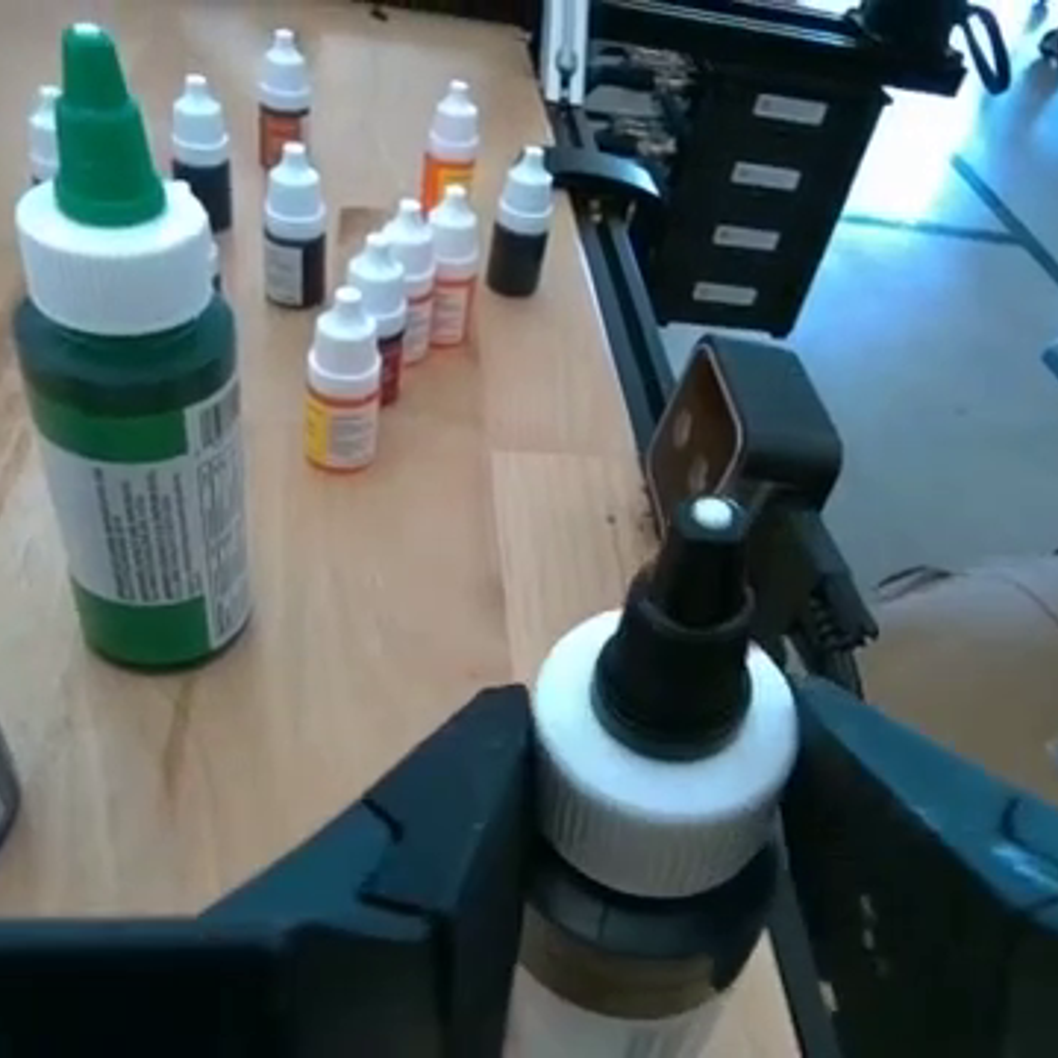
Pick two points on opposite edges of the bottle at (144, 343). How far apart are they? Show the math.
Physical span ≈ 3.3 cm
Edges: (20, 353), (233, 336)
Span in pixels = √((233 − 20)² + (353 − 336)²) = 214 px
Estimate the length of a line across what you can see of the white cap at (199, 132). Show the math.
Physical span ≈ 2.9 cm
Edges: (199, 74), (199, 166)
Span in pixels = 166 − 74 = 92 px
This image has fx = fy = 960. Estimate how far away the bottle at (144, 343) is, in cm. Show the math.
Distance from the camera = focal length × physical span ÷ span in pixels = 960 × 3.3 ÷ 214 = 14.8 cm
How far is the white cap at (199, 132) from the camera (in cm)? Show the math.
Distance from the camera = focal length × physical span ÷ span in pixels = 960 × 2.9 ÷ 92 = 30.3 cm
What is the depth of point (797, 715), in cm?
9.7
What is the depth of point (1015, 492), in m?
1.83
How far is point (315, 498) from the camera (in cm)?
24.9
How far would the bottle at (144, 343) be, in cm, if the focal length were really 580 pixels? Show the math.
Distance from the camera = focal length × physical span ÷ span in pixels = 580 × 3.3 ÷ 214 = 8.9 cm
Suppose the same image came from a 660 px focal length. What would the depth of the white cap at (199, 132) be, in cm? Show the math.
Distance from the camera = focal length × physical span ÷ span in pixels = 660 × 2.9 ÷ 92 = 20.8 cm
